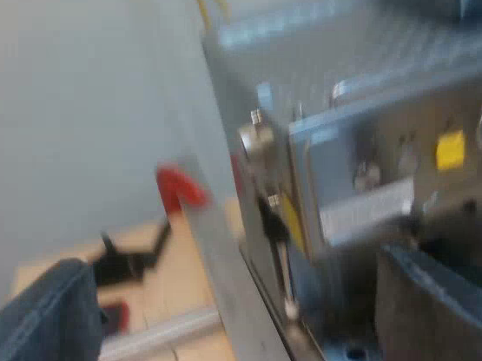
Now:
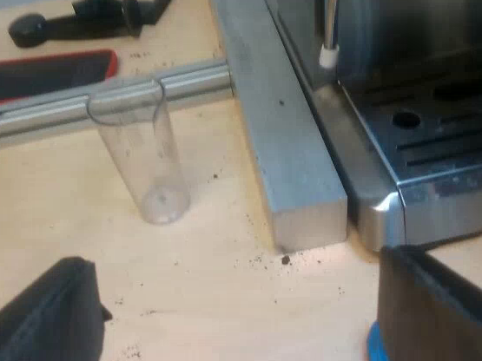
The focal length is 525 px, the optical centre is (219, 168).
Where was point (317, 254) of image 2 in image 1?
out of view
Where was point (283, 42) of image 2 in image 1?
[258, 285]
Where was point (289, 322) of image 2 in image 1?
out of view
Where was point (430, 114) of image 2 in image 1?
[372, 347]
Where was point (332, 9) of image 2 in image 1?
[288, 278]
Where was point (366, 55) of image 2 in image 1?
[319, 301]
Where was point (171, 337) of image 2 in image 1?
out of view
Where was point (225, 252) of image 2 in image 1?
out of view
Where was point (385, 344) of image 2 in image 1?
on the gripper
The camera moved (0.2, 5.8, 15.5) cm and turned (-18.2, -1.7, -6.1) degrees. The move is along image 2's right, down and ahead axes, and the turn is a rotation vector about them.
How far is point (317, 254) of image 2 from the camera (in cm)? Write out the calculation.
Same point in image 1: out of view, so can't triangulate
Depth ≈ 37.0 cm
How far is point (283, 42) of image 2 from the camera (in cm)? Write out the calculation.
Same point in image 1: (258, 285)
Lens distortion: small
Corrected for the turn = (258, 285) rotated by (18.2, 1.7, 6.1) degrees = (269, 121)
Disparity in y = 121 - 42 = 79 px
Pixels from centre = 121 - 168 = -47 px
Depth = (focal length * move down - pixels from centre * move ahead) / disparity = (525 * 5.8 - (-47) * 15.5) / 79 = (3045 - (-728.5)) / 79 = 3773.5 / 79 = 47.8 cm
